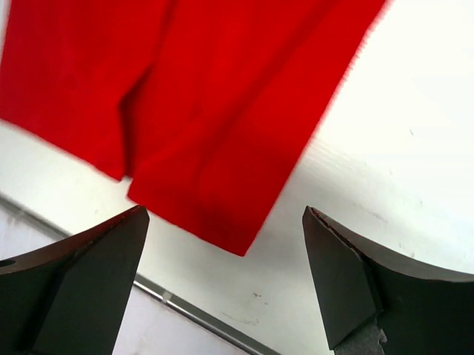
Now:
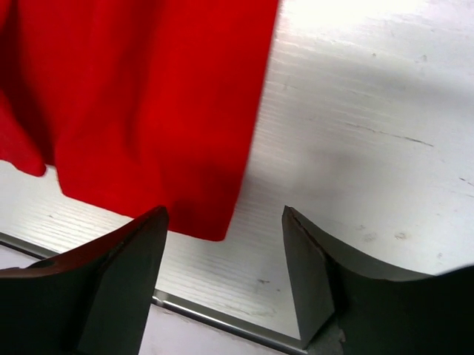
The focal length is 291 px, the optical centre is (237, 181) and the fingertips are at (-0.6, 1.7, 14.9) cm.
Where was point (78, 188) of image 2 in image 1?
[142, 195]
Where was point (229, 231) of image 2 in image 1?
[249, 250]
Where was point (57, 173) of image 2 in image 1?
[131, 182]
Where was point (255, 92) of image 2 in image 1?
[291, 163]
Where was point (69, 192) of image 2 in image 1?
[135, 197]
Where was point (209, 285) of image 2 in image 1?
[212, 292]
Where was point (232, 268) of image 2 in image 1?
[237, 281]
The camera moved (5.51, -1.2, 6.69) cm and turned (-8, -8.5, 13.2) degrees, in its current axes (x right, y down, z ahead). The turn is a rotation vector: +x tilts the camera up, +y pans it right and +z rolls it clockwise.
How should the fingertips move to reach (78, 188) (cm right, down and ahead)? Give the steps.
Same point in image 1: (142, 195)
Lens distortion: small
Without the rotation = (142, 195) rotated by (8, 8.5, -13.2) degrees = (189, 171)
Shift in x = 189 - 78 = 111 px
Pixels from centre = 189 - 237 = -48 px
Depth = (focal length × move right - pixels from centre × move ahead) / shift = (291 × 5.51 - (-48) × 6.69) / 111 = (1603.41 - (-321.12)) / 111 = 1924.53 / 111 = 17.3 cm
Right of the camera = (x - centre x) × depth / focal length = (78 - 237) × 17.3 / 291 = -9.5 cm
Down from the camera = (y - centre y) × depth / focal length = (188 - 181) × 17.3 / 291 = 0.4 cm
From the fingertips = (right, down, depth) - fingertips = (-9.5, 0.4, 17.3) - (-0.6, 1.7, 14.9) = (-8.9, -1.3, 2.4) cm
Would the fingertips close on that exact spot? no
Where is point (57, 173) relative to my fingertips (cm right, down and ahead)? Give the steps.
Same point in image 1: (131, 182)
Lens distortion: small
Without the rotation = (131, 182) rotated by (8, 8.5, -13.2) degrees = (175, 161)
Shift in x = 175 - 57 = 118 px
Pixels from centre = 175 - 237 = -62 px
Depth = (focal length × move right - pixels from centre × move ahead) / shift = (291 × 5.51 - (-62) × 6.69) / 118 = (1603.41 - (-414.78)) / 118 = 2018.19 / 118 = 17.1 cm
Right of the camera = (x - centre x) × depth / focal length = (57 - 237) × 17.1 / 291 = -10.6 cm
Down from the camera = (y - centre y) × depth / focal length = (173 - 181) × 17.1 / 291 = -0.5 cm
From the fingertips = (right, down, depth) - fingertips = (-10.6, -0.5, 17.1) - (-0.6, 1.7, 14.9) = (-10.0, -2.2, 2.2) cm
Would the fingertips close on that exact spot? no
